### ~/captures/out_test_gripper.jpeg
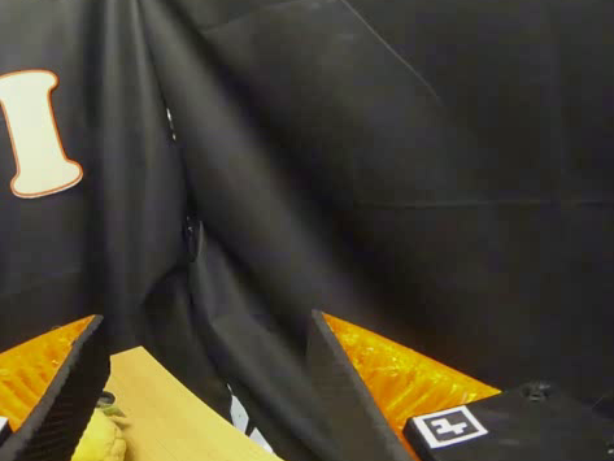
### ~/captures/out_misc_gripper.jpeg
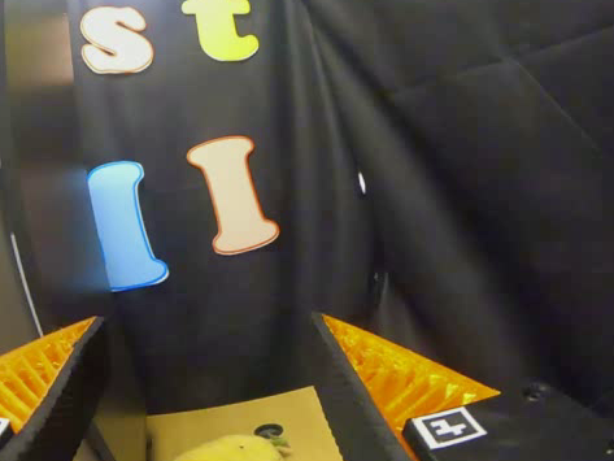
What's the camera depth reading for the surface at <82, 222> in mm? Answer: approx. 511 mm
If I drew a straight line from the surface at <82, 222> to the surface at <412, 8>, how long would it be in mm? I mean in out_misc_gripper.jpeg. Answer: approx. 766 mm
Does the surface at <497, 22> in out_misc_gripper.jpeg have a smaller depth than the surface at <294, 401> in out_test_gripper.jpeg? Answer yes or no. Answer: yes
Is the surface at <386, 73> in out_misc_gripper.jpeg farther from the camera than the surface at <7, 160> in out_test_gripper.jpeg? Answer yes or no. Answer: yes
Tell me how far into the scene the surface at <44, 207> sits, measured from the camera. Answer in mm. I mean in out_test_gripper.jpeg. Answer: approx. 768 mm
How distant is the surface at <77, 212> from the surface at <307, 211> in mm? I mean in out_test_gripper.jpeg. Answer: approx. 525 mm
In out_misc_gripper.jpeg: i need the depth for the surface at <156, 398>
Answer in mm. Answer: approx. 860 mm
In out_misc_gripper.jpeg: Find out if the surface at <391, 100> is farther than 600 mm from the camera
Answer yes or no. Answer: yes
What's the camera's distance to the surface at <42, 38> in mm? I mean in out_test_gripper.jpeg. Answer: approx. 719 mm
